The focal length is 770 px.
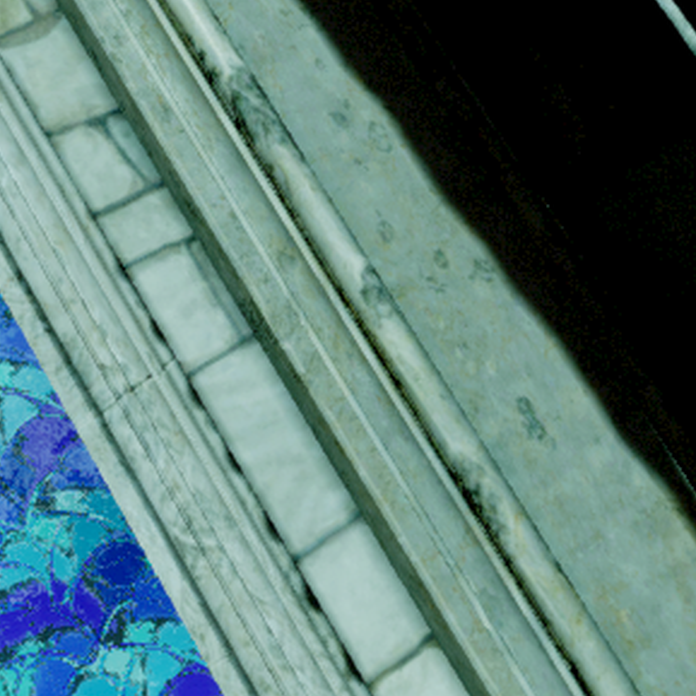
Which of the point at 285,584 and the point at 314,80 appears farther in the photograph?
the point at 285,584

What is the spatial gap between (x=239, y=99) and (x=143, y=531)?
4.58 ft

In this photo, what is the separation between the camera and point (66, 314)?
8.08 ft

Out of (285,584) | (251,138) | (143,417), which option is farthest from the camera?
(143,417)

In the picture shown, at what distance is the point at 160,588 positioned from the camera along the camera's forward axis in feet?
32.7

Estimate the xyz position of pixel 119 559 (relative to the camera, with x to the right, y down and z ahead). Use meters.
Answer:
(-2.88, 2.60, 9.91)

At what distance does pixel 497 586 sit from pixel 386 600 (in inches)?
15.2

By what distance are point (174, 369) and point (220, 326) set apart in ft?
0.66

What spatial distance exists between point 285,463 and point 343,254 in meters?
0.69

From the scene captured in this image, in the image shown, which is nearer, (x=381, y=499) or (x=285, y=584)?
(x=381, y=499)

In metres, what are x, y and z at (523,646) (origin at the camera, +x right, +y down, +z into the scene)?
(0.43, 0.73, 2.01)

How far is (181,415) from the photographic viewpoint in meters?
2.23

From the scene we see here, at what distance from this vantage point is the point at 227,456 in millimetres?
2147

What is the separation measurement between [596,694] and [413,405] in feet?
2.54

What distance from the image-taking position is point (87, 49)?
7.41ft

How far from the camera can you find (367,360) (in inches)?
77.4

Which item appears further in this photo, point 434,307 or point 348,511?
point 348,511

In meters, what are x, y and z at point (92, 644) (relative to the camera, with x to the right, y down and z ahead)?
(-3.11, 3.53, 9.70)

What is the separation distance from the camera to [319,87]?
6.49ft

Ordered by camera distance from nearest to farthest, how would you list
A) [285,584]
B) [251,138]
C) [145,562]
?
[251,138], [285,584], [145,562]

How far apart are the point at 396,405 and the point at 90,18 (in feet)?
4.47

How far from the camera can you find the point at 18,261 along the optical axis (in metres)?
2.49

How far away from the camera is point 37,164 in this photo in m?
2.24
